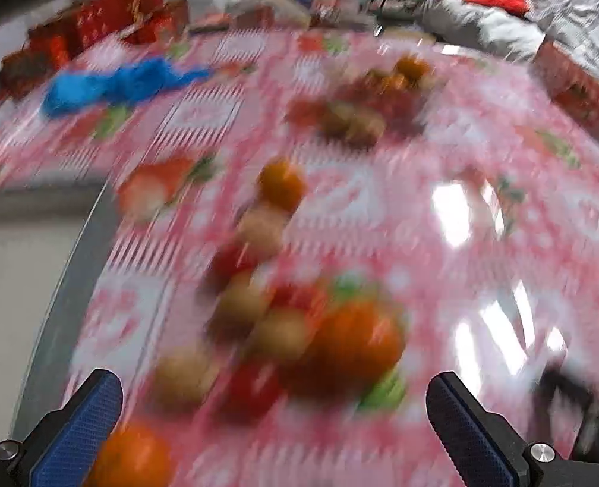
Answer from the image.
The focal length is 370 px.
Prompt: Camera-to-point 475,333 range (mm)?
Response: Roughly 186 millimeters from the viewpoint.

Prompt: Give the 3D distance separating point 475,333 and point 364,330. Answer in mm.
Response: Roughly 78 millimeters.

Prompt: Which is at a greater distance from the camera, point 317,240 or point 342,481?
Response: Point 317,240 is further away.

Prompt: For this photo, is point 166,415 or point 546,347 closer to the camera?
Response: The nearer one is point 166,415.

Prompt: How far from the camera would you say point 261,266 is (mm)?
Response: Its depth is about 218 millimeters.

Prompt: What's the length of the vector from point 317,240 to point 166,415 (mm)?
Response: They're about 138 millimeters apart.

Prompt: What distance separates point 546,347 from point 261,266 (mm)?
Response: Roughly 183 millimeters in a straight line.

